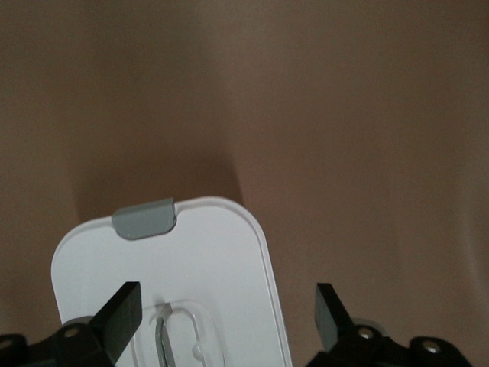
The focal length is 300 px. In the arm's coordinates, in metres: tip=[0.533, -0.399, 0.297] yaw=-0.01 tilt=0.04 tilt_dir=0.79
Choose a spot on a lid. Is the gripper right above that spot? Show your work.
Lid: pixel (205, 245)
Where the gripper would land: (233, 238)
Offset right in the image ≈ -0.028 m
Offset up in the image ≈ -0.007 m
Image right, in the arm's axes = (cos(yaw), sin(yaw)) = (cos(-0.01), sin(-0.01)) = (1.000, -0.010)
Image up, in the arm's axes = (-sin(yaw), cos(yaw)) = (0.010, 1.000)
Move = offset right × image right + offset up × image up = -0.028 × (1.000, -0.010) + (-0.007) × (0.010, 1.000) = (-0.028, -0.007) m
Goal = tip + move = (0.533, -0.399) + (-0.028, -0.007) = (0.505, -0.406) m
Distance to move = √((-0.028)² + (-0.007)²) = 0.029 m
Lined up (within 0.02 m)? 0.029 ≥ 0.02, so no
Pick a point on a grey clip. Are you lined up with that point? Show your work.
Grey clip: pixel (144, 219)
Where the gripper would land: (233, 238)
Offset right in the image ≈ -0.089 m
Offset up in the image ≈ 0.023 m
Image right, in the arm's axes = (cos(yaw), sin(yaw)) = (cos(-0.01), sin(-0.01)) = (1.000, -0.010)
Image up, in the arm's axes = (-sin(yaw), cos(yaw)) = (0.010, 1.000)
Move = offset right × image right + offset up × image up = -0.089 × (1.000, -0.010) + 0.023 × (0.010, 1.000) = (-0.089, 0.024) m
Goal = tip + move = (0.533, -0.399) + (-0.089, 0.024) = (0.444, -0.375) m
Distance to move = √((-0.089)² + 0.024²) = 0.092 m
Lined up (within 0.02 m)? 0.092 ≥ 0.02, so no
